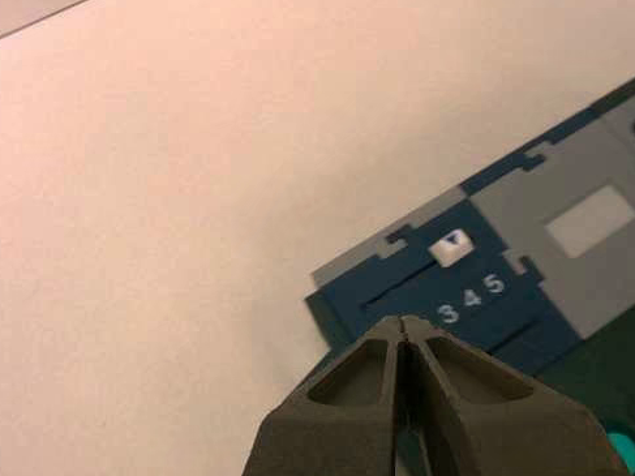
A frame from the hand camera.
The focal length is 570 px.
How far back from the lens is the point at (513, 206) (millimeters)?
311 millimetres
The point at (155, 104) — depth (millimeters)?
476 millimetres
What distance separates the point at (56, 284) from the camera (millimeters)?
425 millimetres
For this image, determine the depth of the point at (437, 228). Measure in millimeters.
311 millimetres
Tell me how far into the scene the point at (466, 223) sits, measured from the camera. Measure in millimeters.
311 millimetres
Give the depth of the point at (68, 103) relative to the camera. Measure in millimeters.
487 millimetres
Could you estimate how far the point at (320, 264) is from the camera (millimeters)?
405 millimetres
How much distance lies between the point at (56, 284) and the point at (466, 223), point to point (millimeters)?
297 millimetres
